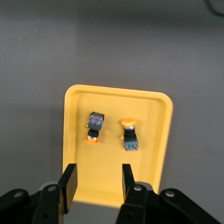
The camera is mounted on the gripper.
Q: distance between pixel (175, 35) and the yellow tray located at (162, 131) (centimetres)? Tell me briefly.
Looks like 23 centimeters.

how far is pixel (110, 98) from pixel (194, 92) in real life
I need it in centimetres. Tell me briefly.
The distance is about 21 centimeters.

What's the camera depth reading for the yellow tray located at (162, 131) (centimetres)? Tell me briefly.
Around 45 centimeters.

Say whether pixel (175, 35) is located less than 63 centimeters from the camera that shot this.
Yep.

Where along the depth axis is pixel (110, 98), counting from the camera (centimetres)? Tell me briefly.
Estimated at 47 centimeters.

